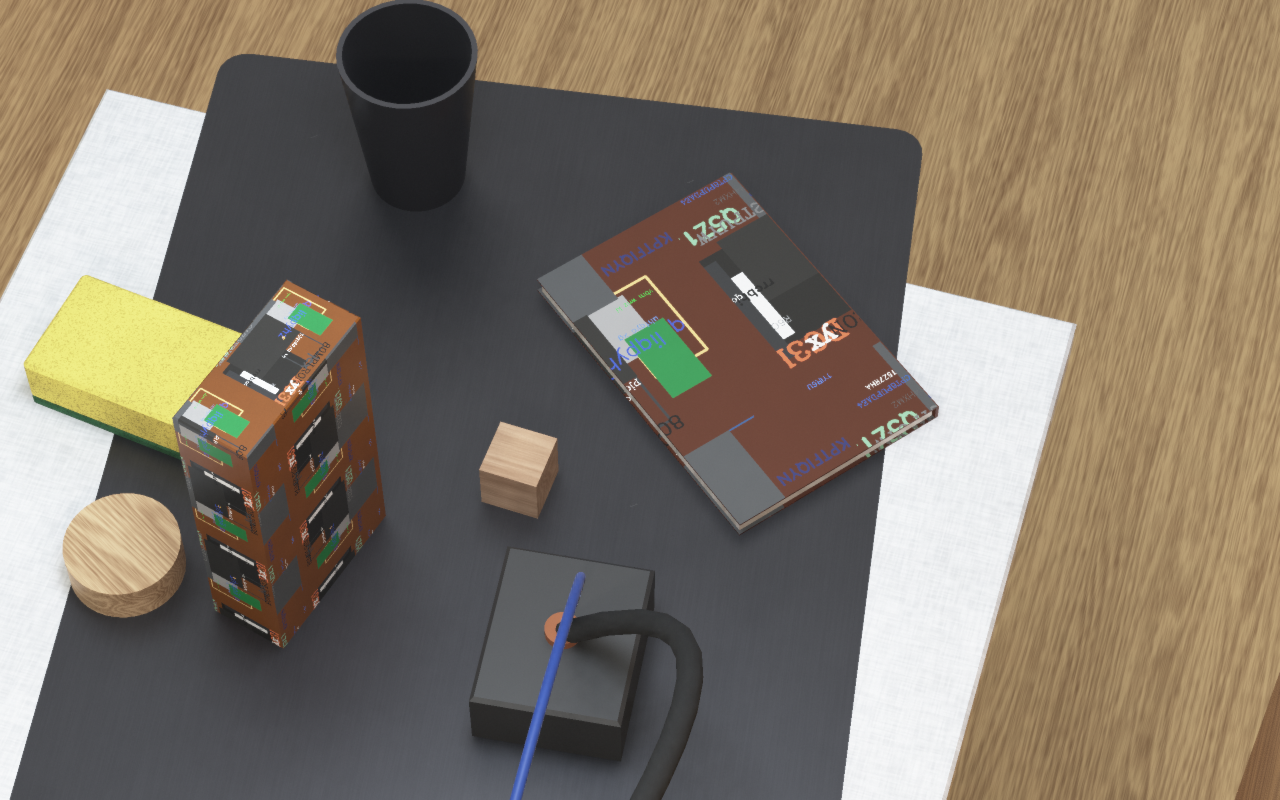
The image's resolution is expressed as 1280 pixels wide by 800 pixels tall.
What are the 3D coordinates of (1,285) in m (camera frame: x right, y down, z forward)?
(-0.533, -0.096, 2.634)

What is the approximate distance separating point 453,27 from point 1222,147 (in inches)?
48.27

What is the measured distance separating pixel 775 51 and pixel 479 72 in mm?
260

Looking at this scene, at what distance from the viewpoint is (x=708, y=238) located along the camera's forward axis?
167.4 centimetres

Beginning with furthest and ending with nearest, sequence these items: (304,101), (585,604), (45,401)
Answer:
(304,101) > (45,401) > (585,604)

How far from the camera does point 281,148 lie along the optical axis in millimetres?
1721

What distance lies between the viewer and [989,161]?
2.707 m

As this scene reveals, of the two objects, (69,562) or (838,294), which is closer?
(69,562)

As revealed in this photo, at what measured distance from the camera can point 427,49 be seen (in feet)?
5.475

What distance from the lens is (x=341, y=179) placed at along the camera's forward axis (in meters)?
1.709

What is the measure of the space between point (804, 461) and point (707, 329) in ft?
0.310

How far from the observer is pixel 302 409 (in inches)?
56.45

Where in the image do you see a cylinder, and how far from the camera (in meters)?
(124,555), 1.552 meters

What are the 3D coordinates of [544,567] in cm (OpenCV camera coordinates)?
(-4.6, 8.1, 153.0)

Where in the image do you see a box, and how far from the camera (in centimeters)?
(283,462), 144.2 centimeters

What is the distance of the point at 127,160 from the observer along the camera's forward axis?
1.716 m

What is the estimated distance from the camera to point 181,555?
156.0 centimetres

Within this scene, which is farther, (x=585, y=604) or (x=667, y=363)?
(x=667, y=363)

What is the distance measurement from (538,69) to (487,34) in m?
0.061
